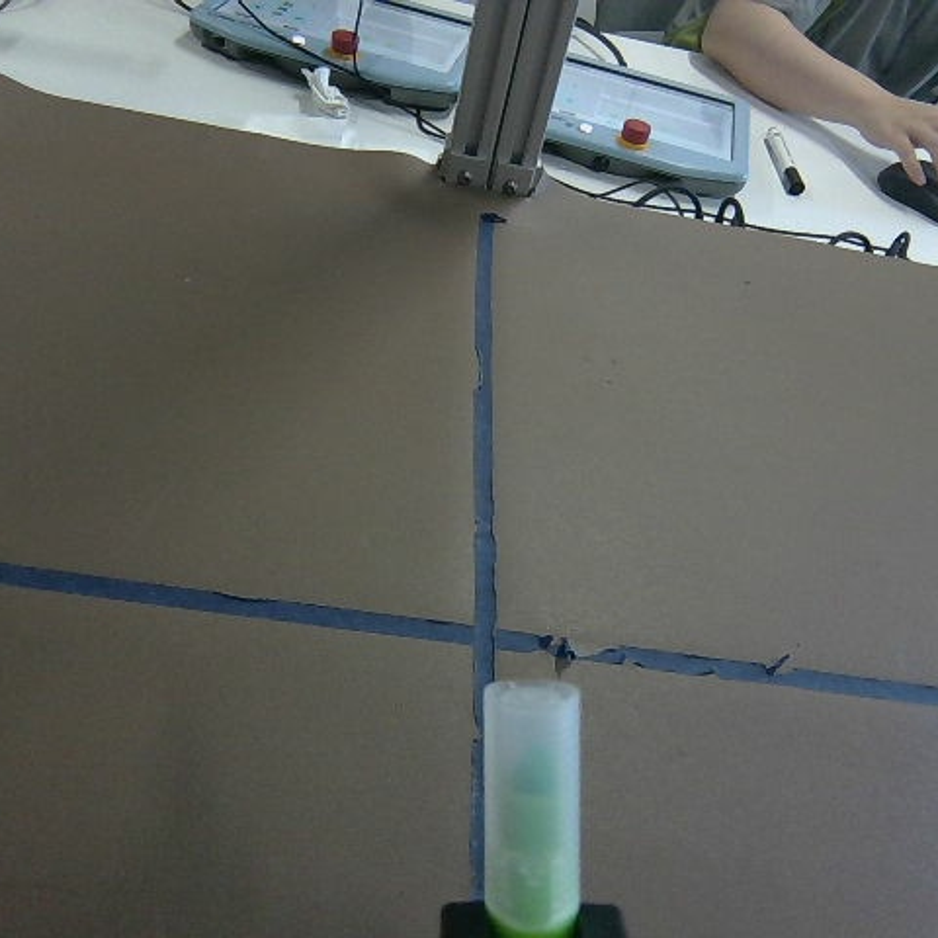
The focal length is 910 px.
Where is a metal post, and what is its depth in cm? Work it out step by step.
Pixel: (493, 98)
Endpoints: (462, 81), (554, 101)
Span in the image = sqrt((554 - 462)^2 + (101 - 81)^2) = 94 px
Real span: about 6.1 cm
Distance = focal length * real span / span in the image = 910 * 6.1 / 94 = 59.1 cm
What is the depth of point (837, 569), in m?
0.450
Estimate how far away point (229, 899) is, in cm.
29.0
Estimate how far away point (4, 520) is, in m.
0.375
